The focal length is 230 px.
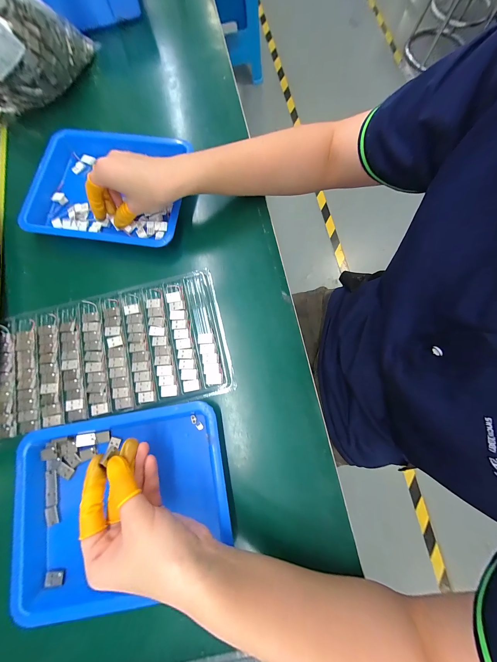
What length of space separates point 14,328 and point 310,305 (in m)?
0.473

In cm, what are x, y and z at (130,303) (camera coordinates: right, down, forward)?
(-15.4, -3.6, 29.5)

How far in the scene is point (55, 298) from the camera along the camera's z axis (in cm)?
31.2

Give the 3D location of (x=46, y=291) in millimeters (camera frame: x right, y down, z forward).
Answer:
(-277, -54, 311)

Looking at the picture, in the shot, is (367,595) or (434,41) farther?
(434,41)

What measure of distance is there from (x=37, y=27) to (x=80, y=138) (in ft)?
0.460

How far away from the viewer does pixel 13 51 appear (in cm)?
30.7

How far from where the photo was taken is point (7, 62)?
311mm

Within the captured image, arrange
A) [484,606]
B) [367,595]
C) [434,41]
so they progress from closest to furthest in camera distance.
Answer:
[484,606] → [367,595] → [434,41]

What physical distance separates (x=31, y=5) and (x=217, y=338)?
1.708 ft

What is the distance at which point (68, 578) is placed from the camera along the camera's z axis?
9.18 inches

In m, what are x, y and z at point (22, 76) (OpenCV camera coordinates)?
(-0.330, -0.372, 0.330)

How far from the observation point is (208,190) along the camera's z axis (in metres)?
0.286

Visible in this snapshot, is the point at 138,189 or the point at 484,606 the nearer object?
the point at 484,606

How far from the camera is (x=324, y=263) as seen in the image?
1120mm

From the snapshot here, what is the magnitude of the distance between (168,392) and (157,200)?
0.229 meters

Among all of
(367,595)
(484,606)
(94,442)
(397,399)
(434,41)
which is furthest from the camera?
(434,41)

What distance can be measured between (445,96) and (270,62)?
1.982m

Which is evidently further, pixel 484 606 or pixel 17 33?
pixel 17 33

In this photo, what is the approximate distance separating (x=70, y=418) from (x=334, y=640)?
0.322 meters

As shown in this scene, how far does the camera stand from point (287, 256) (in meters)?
1.109

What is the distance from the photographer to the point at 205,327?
28.7cm

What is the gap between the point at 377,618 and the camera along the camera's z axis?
0.194 meters
